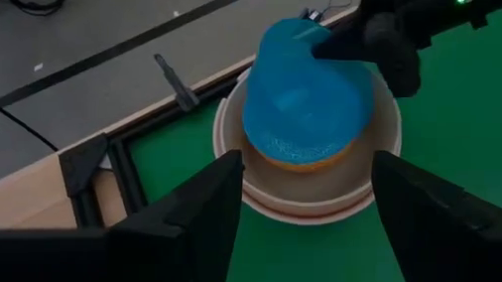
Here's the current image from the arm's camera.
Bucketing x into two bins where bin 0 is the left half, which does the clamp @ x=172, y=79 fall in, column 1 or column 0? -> column 0
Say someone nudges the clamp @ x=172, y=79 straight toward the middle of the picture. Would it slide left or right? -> right
